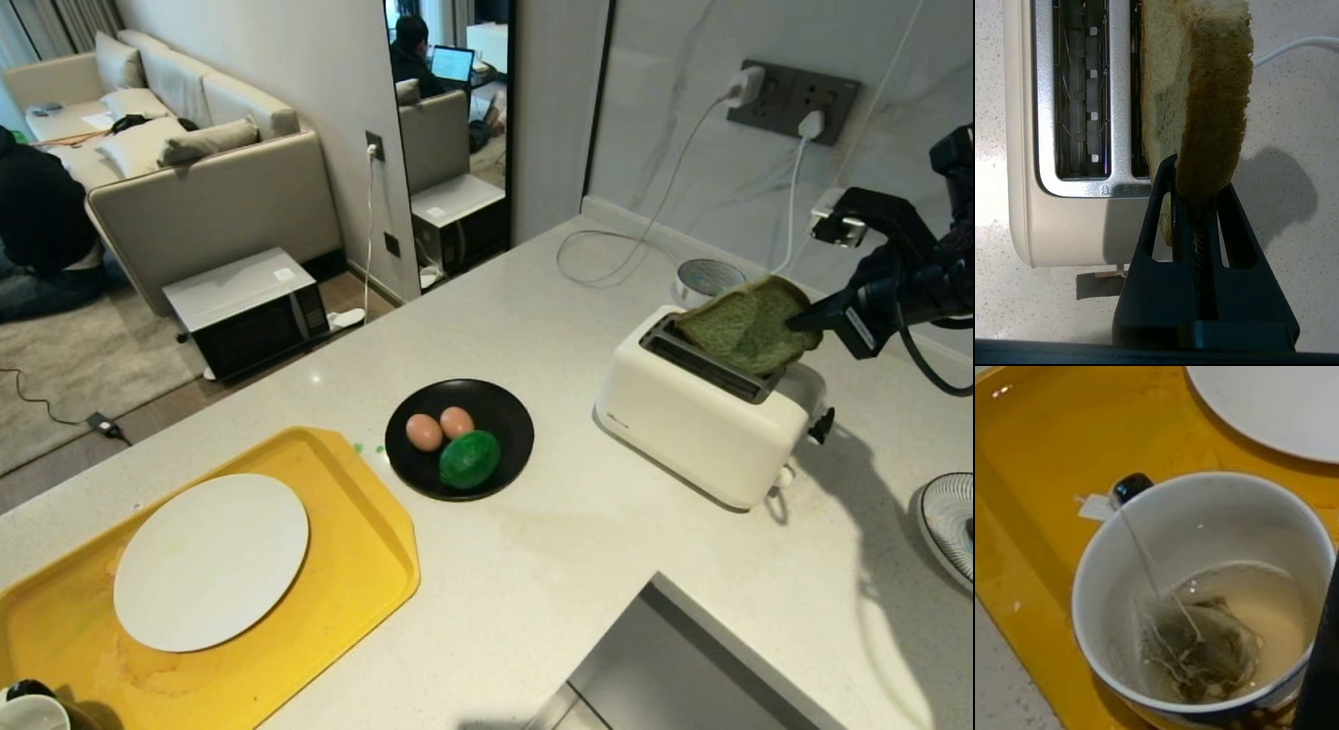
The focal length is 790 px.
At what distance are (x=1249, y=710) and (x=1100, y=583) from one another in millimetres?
74

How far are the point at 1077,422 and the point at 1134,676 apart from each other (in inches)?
7.38

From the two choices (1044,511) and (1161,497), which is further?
(1044,511)

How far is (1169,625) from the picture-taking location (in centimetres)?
33.6

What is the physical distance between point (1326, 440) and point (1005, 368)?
0.187 meters

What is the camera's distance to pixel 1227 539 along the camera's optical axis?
0.320 metres

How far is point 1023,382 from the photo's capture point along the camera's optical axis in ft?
1.547

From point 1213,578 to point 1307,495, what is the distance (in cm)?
8.9

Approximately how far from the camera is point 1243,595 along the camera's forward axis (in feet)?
1.131

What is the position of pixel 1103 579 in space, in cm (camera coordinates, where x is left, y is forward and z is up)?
(1.8, 30.5, -1.1)

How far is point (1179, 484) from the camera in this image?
30.3 centimetres

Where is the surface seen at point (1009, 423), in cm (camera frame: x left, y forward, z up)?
(7.9, 46.5, 7.0)

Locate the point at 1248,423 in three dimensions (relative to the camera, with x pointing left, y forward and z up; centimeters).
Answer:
(-4.7, 41.3, 6.5)

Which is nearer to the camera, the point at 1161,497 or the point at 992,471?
the point at 1161,497

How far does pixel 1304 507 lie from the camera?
281 millimetres

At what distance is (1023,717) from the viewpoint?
1.252ft

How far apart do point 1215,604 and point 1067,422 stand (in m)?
0.162

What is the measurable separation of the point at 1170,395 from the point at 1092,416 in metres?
0.044

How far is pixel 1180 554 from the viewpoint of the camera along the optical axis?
12.83 inches

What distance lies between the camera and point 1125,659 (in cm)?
31.3
